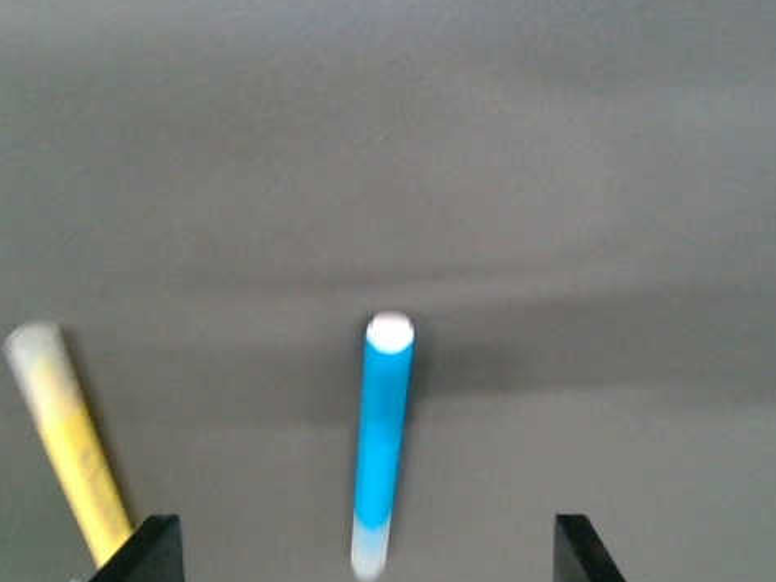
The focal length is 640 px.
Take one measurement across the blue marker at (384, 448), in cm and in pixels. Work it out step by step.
Physical size: about 1.5 cm
Endpoints: (359, 446), (400, 450)
Size in pixels = sqrt((400 - 359)^2 + (450 - 446)^2) = 41 px
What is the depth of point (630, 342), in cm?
21.4
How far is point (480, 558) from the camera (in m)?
0.287
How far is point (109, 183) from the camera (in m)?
0.193
